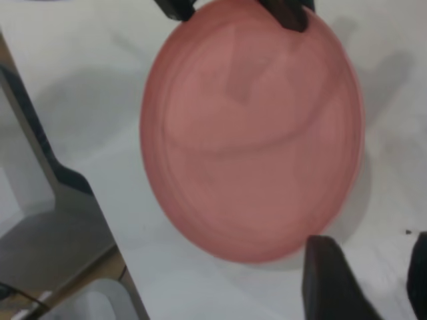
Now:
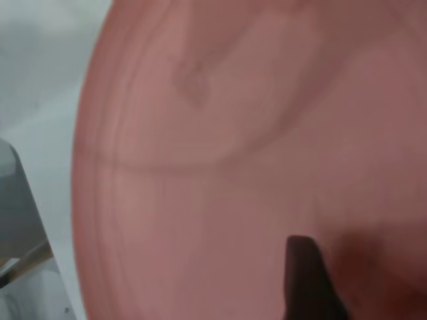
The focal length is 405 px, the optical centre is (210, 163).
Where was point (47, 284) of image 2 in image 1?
[93, 304]
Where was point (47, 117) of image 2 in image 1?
[111, 150]
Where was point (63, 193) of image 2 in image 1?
[129, 209]
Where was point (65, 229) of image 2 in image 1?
[133, 238]
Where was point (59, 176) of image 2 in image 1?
[125, 196]
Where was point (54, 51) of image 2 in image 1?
[114, 98]
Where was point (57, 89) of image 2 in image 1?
[118, 128]
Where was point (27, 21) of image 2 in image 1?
[90, 75]
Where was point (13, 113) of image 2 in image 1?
[83, 148]
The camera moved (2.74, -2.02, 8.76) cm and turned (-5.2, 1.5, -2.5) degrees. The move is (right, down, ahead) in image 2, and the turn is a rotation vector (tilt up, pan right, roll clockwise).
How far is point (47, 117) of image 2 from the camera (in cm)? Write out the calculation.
In image 1: (111, 150)
Lens distortion: small
Corrected for the turn = (111, 150) rotated by (5.2, -1.5, 2.5) degrees = (100, 108)
Parallax in x = 100 − 47 = 53 px
Pixels from centre = 100 − 210 = -110 px
Depth = (focal length × move right − pixels from centre × move ahead) ÷ parallax = (405 × 2.74 − (-110) × 8.76) ÷ 53 = (1109.7 − (-963.6)) ÷ 53 = 2073.3 ÷ 53 = 39.1 cm
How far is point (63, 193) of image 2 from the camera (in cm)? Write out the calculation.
In image 1: (129, 209)
Lens distortion: small
Corrected for the turn = (129, 209) rotated by (5.2, -1.5, 2.5) degrees = (117, 168)
Parallax in x = 117 − 63 = 54 px
Pixels from centre = 117 − 210 = -93 px
Depth = (focal length × move right − pixels from centre × move ahead) ÷ parallax = (405 × 2.74 − (-93) × 8.76) ÷ 54 = (1109.7 − (-814.68)) ÷ 54 = 1924.38 ÷ 54 = 35.6 cm
